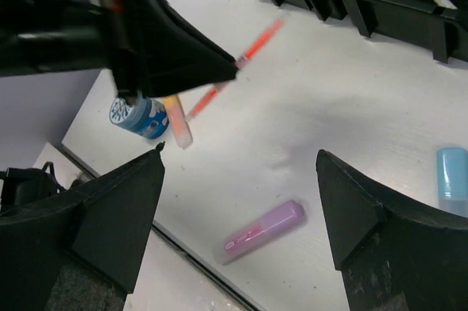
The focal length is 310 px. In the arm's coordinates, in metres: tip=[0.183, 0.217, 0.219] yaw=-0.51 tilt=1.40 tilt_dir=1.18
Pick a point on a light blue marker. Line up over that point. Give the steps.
Light blue marker: pixel (453, 178)
Where the gripper would land: (363, 222)
Offset right in the image ≈ 0.083 m
Offset up in the image ≈ 0.026 m
Image right, in the arm's axes = (cos(yaw), sin(yaw)) = (cos(-0.51), sin(-0.51)) = (0.873, -0.488)
Image up, in the arm's axes = (-sin(yaw), cos(yaw)) = (0.488, 0.873)
Move = offset right · image right + offset up · image up = 0.083 · (0.873, -0.488) + 0.026 · (0.488, 0.873) = (0.085, -0.018) m
Target = tip + move = (0.183, 0.217) + (0.085, -0.018) = (0.268, 0.199) m
Distance to move = √(0.085² + (-0.018)²) = 0.087 m
Already lined up (within 0.02 m)? 0.087 ≥ 0.02, so no
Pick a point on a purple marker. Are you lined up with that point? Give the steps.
Purple marker: pixel (264, 230)
Where the gripper would land: (363, 222)
Offset right in the image ≈ -0.100 m
Offset up in the image ≈ -0.002 m
Image right, in the arm's axes = (cos(yaw), sin(yaw)) = (cos(-0.51), sin(-0.51)) = (0.873, -0.488)
Image up, in the arm's axes = (-sin(yaw), cos(yaw)) = (0.488, 0.873)
Move = offset right · image right + offset up · image up = -0.100 · (0.873, -0.488) + (-0.002) · (0.488, 0.873) = (-0.088, 0.047) m
Target = tip + move = (0.183, 0.217) + (-0.088, 0.047) = (0.095, 0.264) m
Distance to move = √((-0.088)² + 0.047²) = 0.100 m
Lined up (within 0.02 m)? 0.100 ≥ 0.02, so no
